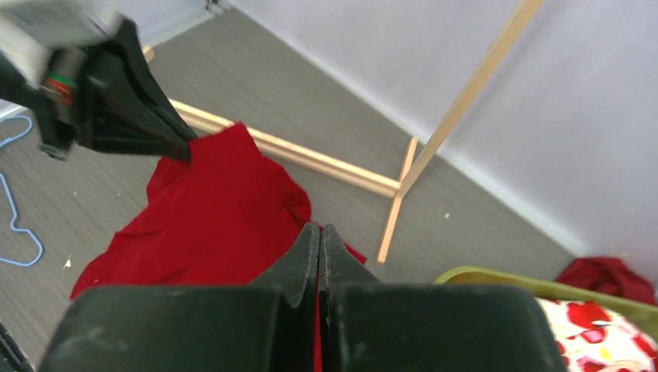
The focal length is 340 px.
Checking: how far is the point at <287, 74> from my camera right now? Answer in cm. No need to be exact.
75
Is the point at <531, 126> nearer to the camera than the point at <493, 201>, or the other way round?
point at <531, 126>
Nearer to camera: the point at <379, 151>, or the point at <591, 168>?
point at <591, 168>
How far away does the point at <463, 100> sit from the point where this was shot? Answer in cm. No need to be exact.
39
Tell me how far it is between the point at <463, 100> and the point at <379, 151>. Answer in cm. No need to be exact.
29
